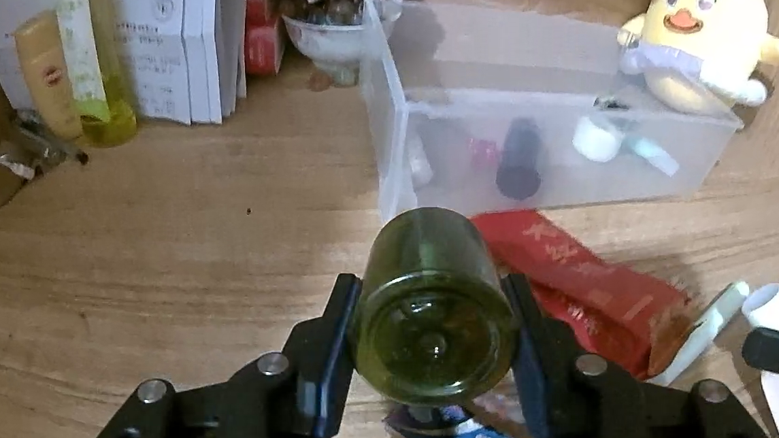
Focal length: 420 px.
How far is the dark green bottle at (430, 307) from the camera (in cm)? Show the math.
Physical size ≈ 3.7 cm
Endpoints: (362, 291), (517, 328)
Size in the image = √((517 − 362)² + (328 − 291)²) = 159 px
Depth = focal length × physical size ÷ size in the image = 420 × 3.7 ÷ 159 = 9.8 cm
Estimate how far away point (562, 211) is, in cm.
25.8
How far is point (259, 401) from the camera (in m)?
0.065
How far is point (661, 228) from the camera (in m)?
0.258
